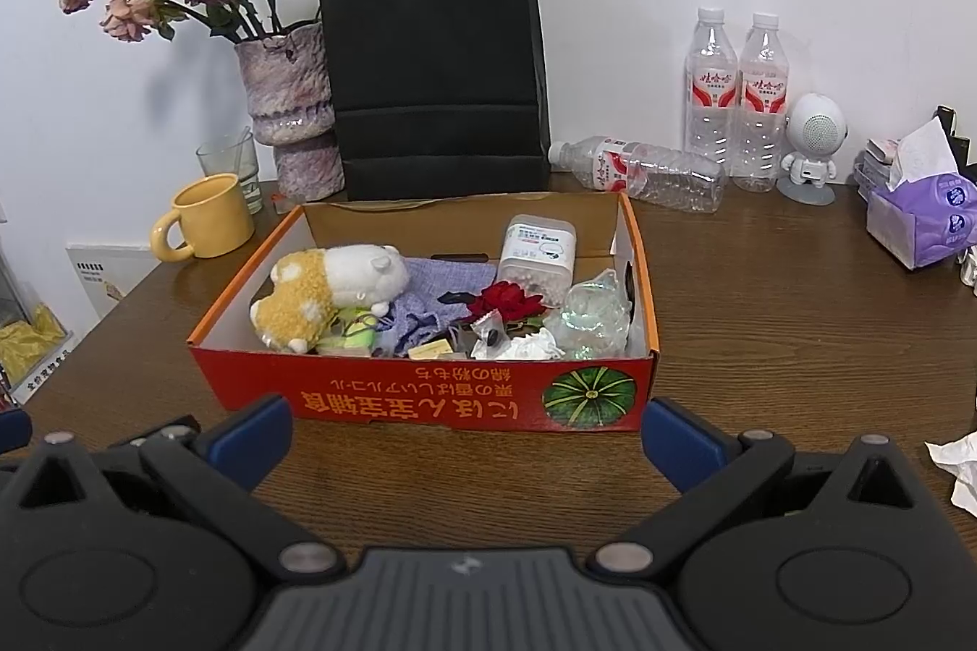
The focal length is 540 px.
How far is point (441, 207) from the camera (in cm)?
52.0
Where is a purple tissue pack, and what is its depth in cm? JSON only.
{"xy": [928, 218], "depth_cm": 39.9}
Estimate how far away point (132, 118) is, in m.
0.867
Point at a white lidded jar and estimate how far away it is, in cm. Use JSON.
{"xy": [537, 251], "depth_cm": 46.1}
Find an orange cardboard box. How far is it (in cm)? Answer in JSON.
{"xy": [396, 399], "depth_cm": 35.2}
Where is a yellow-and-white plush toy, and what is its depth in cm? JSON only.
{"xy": [323, 287], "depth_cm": 43.5}
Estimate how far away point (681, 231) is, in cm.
55.6
